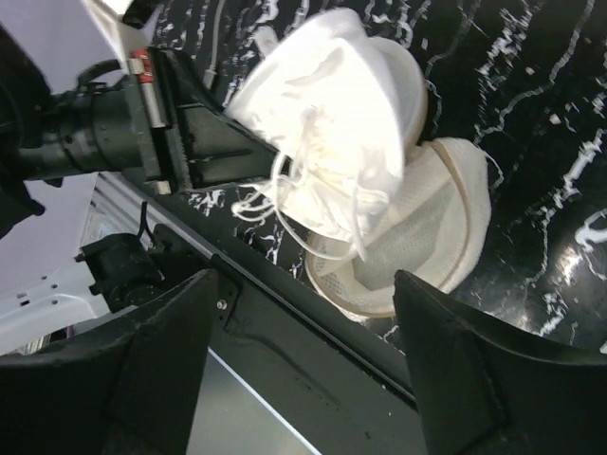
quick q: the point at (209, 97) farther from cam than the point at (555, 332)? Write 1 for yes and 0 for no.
0
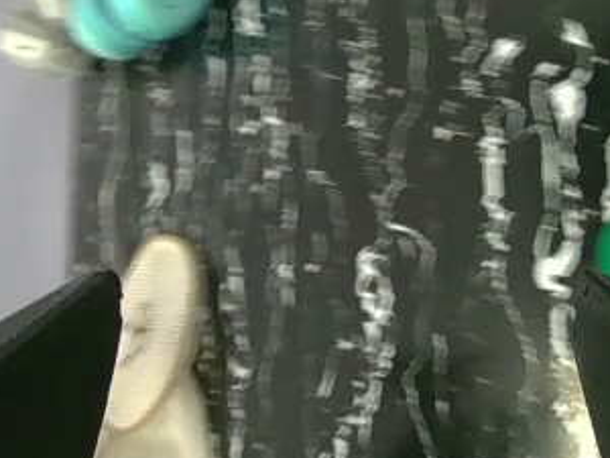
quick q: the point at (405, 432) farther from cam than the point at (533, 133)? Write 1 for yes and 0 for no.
1
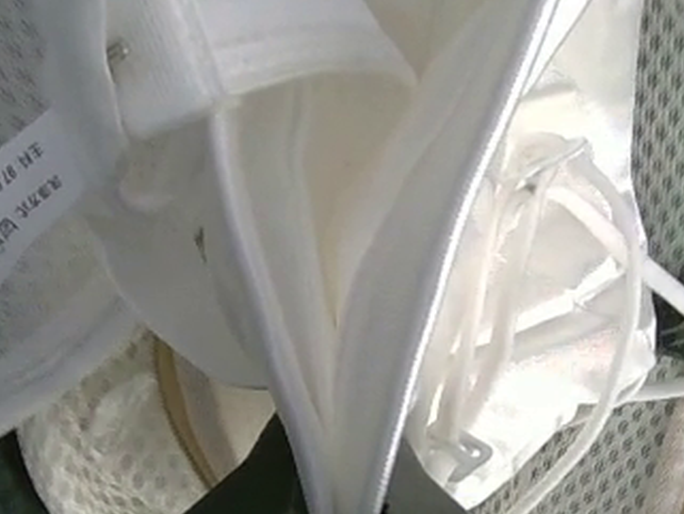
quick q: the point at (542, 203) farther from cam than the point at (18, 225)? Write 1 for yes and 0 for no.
1
